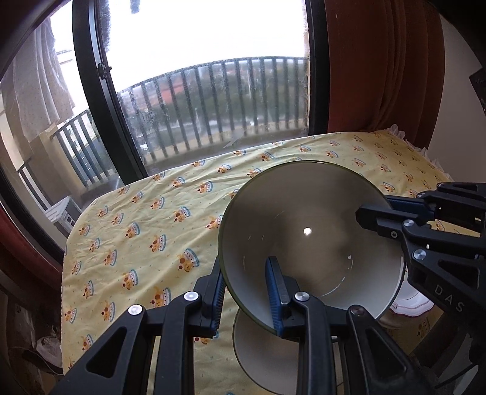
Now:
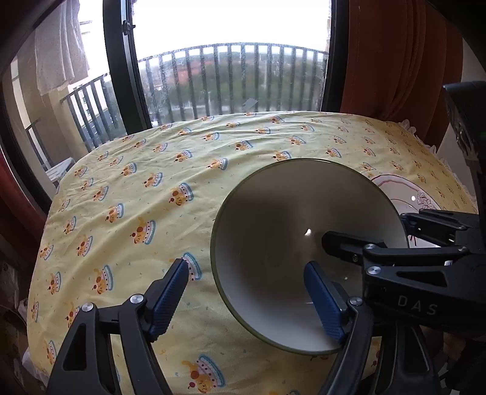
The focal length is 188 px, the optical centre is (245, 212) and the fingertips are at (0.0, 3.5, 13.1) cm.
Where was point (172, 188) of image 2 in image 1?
[178, 254]
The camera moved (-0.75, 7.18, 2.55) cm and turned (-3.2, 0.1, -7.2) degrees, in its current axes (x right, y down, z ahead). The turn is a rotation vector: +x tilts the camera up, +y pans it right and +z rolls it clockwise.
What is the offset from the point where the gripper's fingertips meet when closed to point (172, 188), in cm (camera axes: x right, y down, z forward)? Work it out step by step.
In image 1: (178, 254)
Lens distortion: too large to triangulate
Estimated depth ≈ 25.1 cm
Right of the camera ≈ -10.3 cm
Down from the camera ≈ -3.4 cm
From the fingertips = (right, down, depth) - fingertips = (-10.3, -3.4, 25.1) - (0.0, 3.5, 13.1) = (-10.3, -6.9, 12.0) cm
Between the fingers? no
